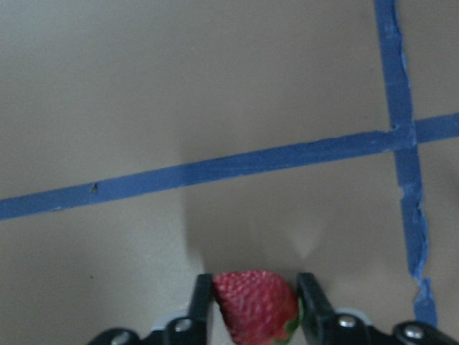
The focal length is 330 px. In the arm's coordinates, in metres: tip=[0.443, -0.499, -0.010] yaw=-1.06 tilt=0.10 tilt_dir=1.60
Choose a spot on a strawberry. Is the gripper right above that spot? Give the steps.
Strawberry: at (257, 301)
Spot straight below the gripper: (255, 293)
Gap right in the image: about 0.002 m
Gap up in the image: about 0.007 m (measured parallel to the ground, though from here the point appears below the landing spot)
Image right, in the arm's axes = (cos(yaw), sin(yaw)) = (cos(-1.06), sin(-1.06)) = (0.489, -0.872)
Image up, in the arm's axes = (-sin(yaw), cos(yaw)) = (0.872, 0.489)
Move = gap right * image right + gap up * image up = 0.002 * (0.489, -0.872) + 0.007 * (0.872, 0.489) = (0.007, 0.002) m
New position = tip + move = (0.443, -0.499) + (0.007, 0.002) = (0.450, -0.497) m
Distance to move = sqrt(0.007^2 + 0.002^2) = 0.007 m
Lined up (within 0.02 m)? 0.007 < 0.02, so yes
